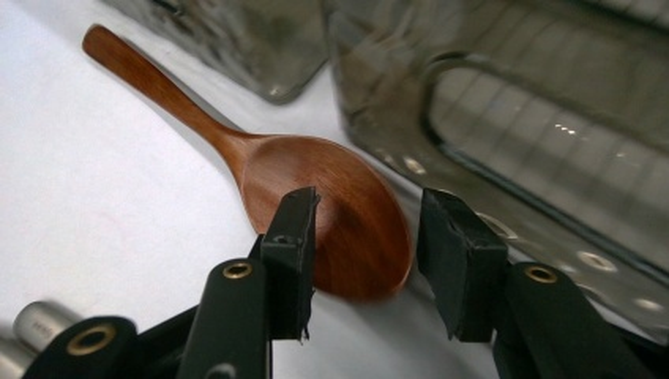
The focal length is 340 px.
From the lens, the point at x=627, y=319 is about 3.6 inches away.
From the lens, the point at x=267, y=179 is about 4.1 inches away.
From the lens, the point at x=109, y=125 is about 5.9 inches away.
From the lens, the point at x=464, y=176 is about 3.7 inches away.
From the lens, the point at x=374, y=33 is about 2.8 inches away.
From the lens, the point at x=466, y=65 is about 2.4 inches away.
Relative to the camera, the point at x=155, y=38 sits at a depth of 6.5 inches.
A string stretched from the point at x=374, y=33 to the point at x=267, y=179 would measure 2.1 inches.
